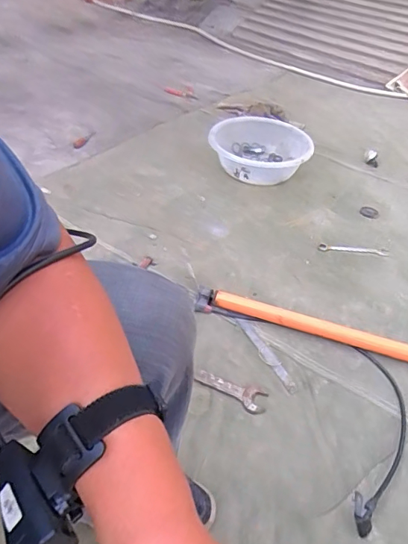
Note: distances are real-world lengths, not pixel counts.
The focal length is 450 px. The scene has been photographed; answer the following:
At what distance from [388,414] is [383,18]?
219.8 cm

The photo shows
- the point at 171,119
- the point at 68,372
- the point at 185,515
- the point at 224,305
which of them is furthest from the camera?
the point at 171,119

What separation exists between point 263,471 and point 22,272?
62.0cm

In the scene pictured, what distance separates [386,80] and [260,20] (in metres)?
0.994

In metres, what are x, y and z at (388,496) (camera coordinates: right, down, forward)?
(0.305, 0.369, 0.734)

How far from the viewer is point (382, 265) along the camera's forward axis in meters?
1.166

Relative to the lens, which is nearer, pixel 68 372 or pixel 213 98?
pixel 68 372

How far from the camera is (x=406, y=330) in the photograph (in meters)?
1.002

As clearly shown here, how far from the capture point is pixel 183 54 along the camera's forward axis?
7.794ft

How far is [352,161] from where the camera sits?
1.554m

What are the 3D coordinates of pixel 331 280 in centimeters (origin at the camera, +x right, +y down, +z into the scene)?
(31.8, 2.2, 111.1)

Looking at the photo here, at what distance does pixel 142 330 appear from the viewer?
37.8 centimetres

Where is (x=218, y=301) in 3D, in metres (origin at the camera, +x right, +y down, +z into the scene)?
(0.035, 0.067, 1.021)

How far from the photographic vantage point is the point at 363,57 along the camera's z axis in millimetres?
2254

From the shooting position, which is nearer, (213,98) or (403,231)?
(403,231)

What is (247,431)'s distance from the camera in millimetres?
816

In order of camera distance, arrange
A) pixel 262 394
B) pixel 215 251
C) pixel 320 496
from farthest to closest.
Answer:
pixel 215 251 > pixel 262 394 > pixel 320 496

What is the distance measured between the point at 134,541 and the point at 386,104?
2058mm

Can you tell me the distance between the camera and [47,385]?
0.905 ft

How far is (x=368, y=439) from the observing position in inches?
31.65

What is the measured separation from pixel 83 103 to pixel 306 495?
164.6 centimetres

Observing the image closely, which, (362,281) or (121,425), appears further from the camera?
(362,281)

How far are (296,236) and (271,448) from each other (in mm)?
629
